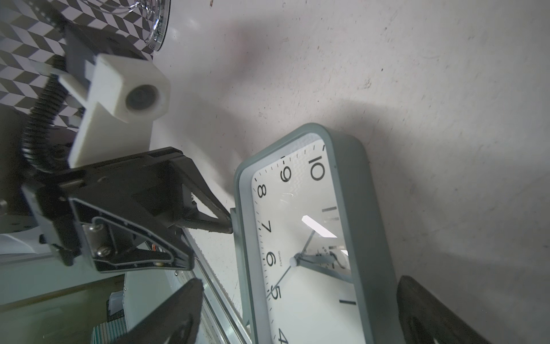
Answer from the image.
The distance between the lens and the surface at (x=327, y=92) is 0.141 m.
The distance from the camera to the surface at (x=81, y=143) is 0.137 m.
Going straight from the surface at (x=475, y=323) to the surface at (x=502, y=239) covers 0.039 m.
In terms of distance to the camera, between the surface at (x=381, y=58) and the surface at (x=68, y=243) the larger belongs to the surface at (x=68, y=243).
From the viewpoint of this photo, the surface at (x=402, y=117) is 0.109 m away.
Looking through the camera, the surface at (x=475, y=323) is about 0.089 m away.
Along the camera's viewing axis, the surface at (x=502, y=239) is 0.084 m out.
